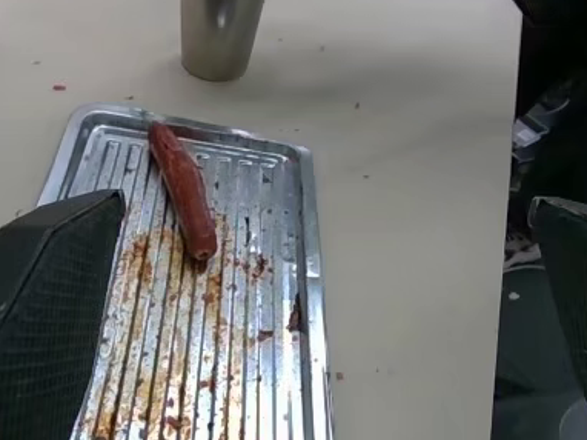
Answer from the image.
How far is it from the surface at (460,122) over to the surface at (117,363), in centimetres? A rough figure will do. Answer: Looks like 29 centimetres.
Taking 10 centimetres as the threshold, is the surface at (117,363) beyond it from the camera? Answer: Yes.
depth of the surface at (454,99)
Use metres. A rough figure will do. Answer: About 0.44 metres from the camera.
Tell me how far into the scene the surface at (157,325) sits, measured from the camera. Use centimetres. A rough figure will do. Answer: Maybe 27 centimetres.
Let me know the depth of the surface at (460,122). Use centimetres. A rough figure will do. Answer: 43 centimetres from the camera.
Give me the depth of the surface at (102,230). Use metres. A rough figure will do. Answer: Estimated at 0.09 metres.
